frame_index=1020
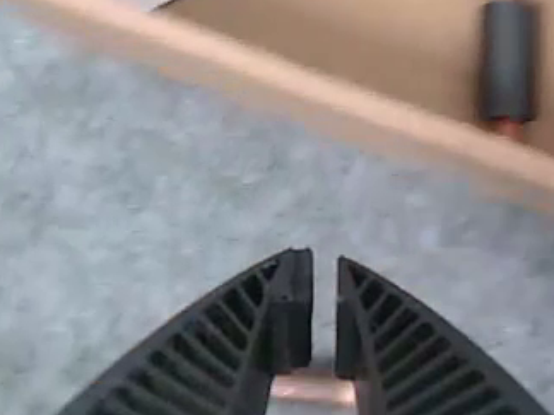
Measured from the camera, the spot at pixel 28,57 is nine inches away.
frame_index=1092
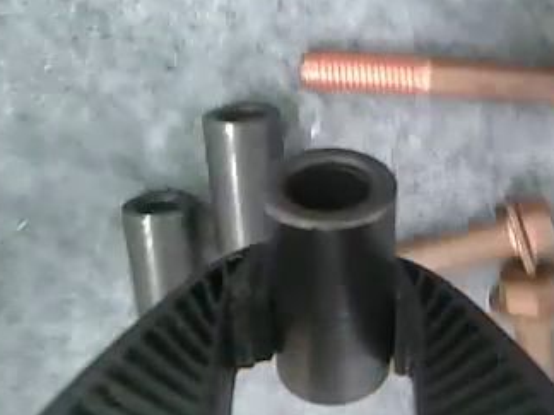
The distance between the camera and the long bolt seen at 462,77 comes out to seven inches.
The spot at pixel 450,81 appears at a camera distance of seven inches.
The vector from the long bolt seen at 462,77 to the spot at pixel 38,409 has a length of six inches.
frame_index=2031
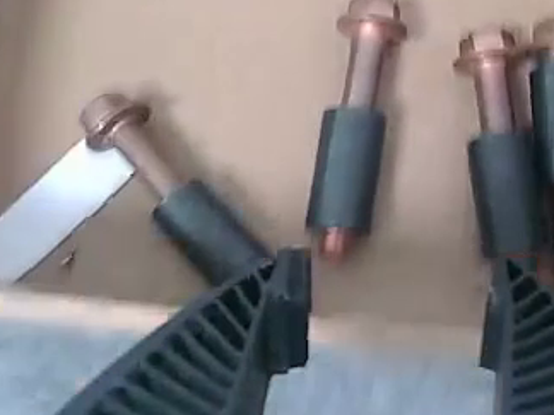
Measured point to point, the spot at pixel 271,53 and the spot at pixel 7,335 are four inches apart.
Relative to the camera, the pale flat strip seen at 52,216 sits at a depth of nine inches.
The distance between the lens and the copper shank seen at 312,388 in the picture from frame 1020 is nine inches.
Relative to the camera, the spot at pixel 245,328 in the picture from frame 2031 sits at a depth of five inches.
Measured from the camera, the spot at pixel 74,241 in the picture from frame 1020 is nine inches away.
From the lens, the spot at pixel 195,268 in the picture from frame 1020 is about nine inches away.
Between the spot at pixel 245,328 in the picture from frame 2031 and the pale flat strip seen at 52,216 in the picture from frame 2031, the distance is five inches.
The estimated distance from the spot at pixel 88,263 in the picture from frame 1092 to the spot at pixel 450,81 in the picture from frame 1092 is four inches.
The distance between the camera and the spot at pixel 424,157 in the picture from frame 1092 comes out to seven inches.
